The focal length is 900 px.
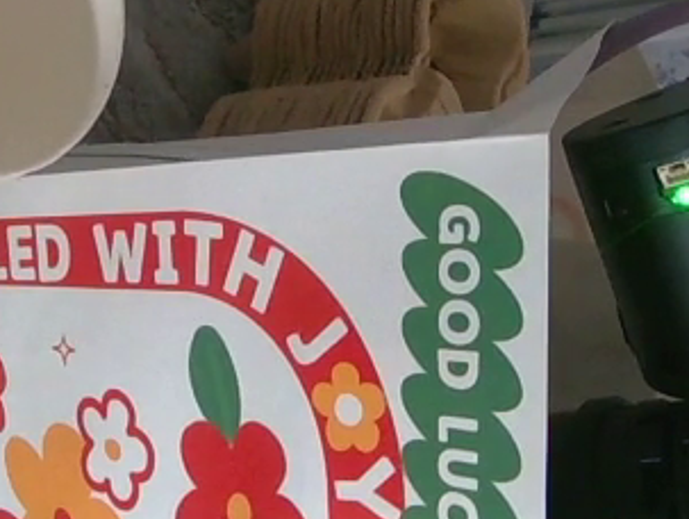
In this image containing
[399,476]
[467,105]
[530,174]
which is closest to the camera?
[530,174]

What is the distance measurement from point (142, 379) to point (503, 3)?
1.067 feet

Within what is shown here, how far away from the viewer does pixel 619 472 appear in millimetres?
211

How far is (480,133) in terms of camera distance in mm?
173

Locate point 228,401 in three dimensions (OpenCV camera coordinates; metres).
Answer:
(-0.029, 0.035, 0.216)

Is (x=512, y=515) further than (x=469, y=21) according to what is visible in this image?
No

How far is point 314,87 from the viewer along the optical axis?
0.402 metres

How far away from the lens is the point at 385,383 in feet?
0.622

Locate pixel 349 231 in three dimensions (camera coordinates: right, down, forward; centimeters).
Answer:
(0.1, -0.6, 18.8)

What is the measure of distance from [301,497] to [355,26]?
0.268 meters

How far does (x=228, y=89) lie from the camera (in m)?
0.497

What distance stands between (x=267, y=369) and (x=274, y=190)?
0.138 feet

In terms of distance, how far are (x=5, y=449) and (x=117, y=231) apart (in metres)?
0.099

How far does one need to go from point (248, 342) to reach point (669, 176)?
97 millimetres

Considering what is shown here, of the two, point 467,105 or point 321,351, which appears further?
point 467,105

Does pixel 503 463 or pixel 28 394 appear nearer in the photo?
pixel 503 463

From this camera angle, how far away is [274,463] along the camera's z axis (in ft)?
0.691

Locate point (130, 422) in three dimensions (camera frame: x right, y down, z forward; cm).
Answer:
(-5.8, 4.4, 23.9)

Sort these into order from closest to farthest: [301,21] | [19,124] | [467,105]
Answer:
[19,124] < [301,21] < [467,105]

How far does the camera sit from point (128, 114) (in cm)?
43.6

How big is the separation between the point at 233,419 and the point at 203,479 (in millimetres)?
22

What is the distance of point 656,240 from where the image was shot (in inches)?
7.27

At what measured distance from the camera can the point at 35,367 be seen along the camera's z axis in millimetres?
262
